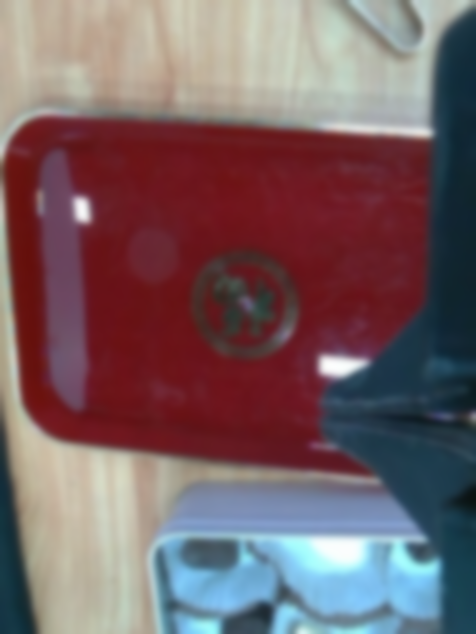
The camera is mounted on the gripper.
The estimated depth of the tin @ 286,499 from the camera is 12.2 in.
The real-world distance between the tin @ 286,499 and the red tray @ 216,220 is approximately 5.8 in.
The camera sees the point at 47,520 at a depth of 14.4 in.
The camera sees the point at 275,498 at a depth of 12.2 in.
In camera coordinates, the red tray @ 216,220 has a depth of 12.1 in.
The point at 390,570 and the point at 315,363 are 4.7 in apart.
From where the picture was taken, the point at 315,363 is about 12.3 in away.
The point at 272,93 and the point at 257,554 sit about 9.0 in from each other.
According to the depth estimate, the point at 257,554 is 12.1 in from the camera.
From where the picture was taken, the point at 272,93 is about 11.6 in away.
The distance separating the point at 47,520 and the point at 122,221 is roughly 7.5 in.
